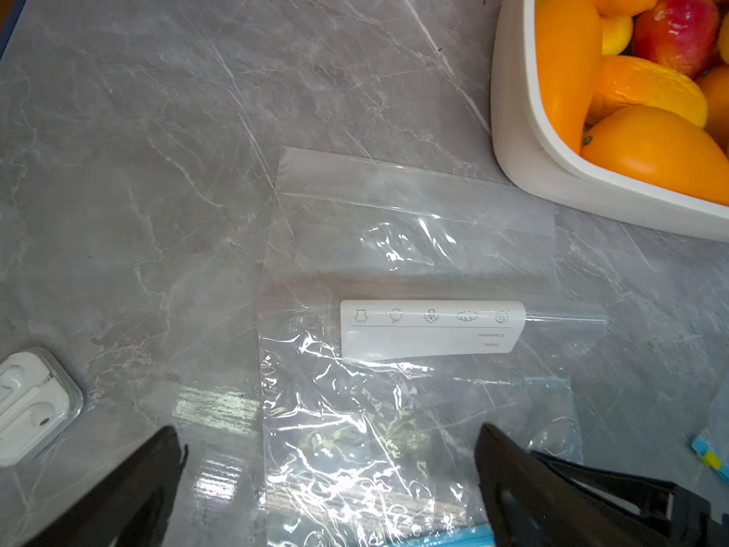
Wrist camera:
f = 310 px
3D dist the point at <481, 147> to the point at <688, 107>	17.3 centimetres.
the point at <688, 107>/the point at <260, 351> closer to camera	The point at <260, 351>.
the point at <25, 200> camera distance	21.3 centimetres.
